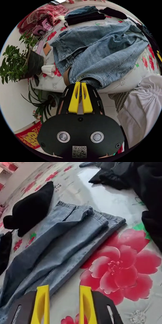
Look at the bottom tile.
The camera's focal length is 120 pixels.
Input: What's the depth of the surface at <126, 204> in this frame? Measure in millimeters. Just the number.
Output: 461
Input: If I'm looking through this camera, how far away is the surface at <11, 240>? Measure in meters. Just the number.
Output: 0.881
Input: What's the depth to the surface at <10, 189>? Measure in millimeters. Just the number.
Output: 1883
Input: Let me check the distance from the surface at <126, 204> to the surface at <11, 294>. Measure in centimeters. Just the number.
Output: 63.8
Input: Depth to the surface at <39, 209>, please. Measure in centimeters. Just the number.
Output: 73.3
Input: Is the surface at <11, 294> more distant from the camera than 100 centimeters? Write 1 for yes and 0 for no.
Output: 0
